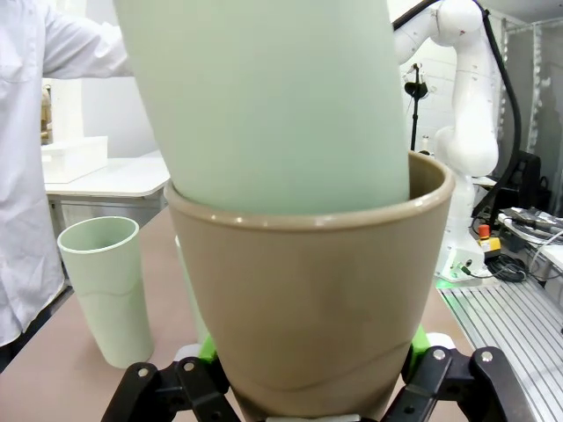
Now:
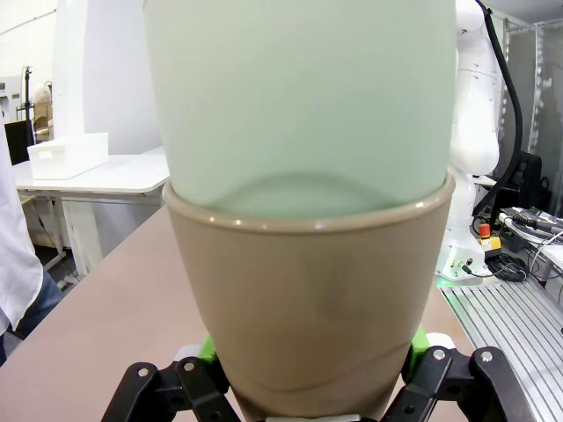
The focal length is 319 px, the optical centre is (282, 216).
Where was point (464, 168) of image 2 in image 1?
[463, 169]
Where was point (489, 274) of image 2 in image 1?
[489, 275]
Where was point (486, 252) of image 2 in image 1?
[486, 253]
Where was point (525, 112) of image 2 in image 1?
[524, 112]
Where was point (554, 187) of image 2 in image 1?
[553, 187]
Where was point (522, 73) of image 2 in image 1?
[521, 73]
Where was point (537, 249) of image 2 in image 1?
[537, 249]
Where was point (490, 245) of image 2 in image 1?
[489, 246]
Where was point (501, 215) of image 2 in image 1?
[501, 216]
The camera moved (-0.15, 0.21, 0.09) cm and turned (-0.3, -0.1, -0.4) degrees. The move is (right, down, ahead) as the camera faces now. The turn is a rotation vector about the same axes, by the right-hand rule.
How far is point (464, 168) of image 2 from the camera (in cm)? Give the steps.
Match in image 1: (463, 169)
Lens distortion: too large to triangulate
Depth by eye ≈ 67.4 cm
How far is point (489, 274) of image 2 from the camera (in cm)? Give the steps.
Match in image 1: (489, 275)
Lens distortion: too large to triangulate
Depth by eye ≈ 77.9 cm
